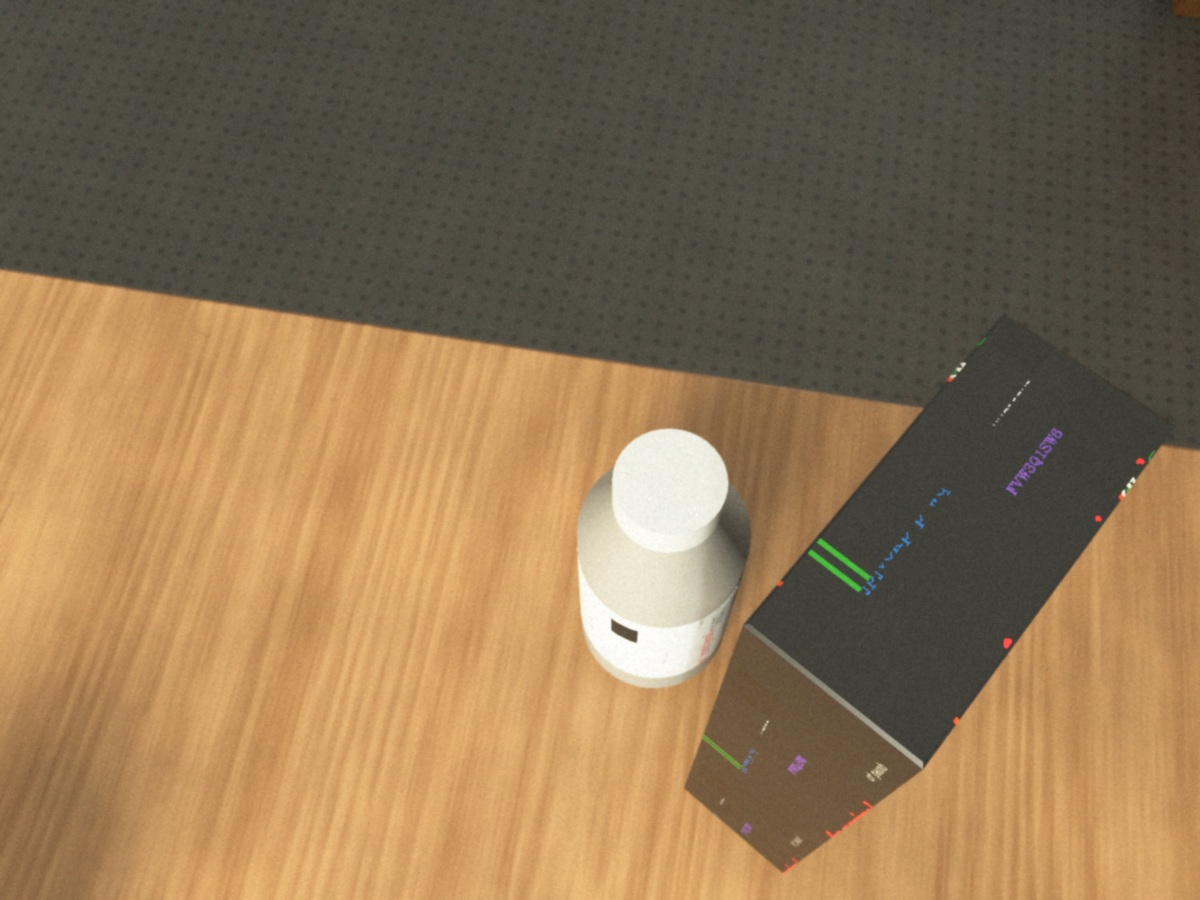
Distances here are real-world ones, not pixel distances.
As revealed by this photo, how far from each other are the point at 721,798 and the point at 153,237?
134.7 cm

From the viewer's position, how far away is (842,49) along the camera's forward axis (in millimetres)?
1642

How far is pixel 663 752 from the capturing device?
408 mm

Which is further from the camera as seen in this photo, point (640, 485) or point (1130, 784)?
point (1130, 784)

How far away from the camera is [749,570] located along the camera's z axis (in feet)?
1.424

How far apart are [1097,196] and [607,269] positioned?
0.630 m

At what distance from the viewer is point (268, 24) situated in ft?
5.461

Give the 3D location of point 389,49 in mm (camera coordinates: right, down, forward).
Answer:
(-285, -542, 1645)

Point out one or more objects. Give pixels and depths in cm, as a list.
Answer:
- bottle (660, 559): 32.6 cm

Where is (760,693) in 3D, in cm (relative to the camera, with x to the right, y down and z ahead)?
(3.4, 5.1, 25.6)

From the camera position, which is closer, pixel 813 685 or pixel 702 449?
pixel 813 685

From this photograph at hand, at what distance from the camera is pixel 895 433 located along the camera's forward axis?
1.497 feet

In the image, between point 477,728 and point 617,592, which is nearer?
point 617,592

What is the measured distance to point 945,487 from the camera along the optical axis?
241 millimetres

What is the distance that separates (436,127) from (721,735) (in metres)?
1.395

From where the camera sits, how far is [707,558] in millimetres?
330

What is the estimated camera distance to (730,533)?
1.102ft
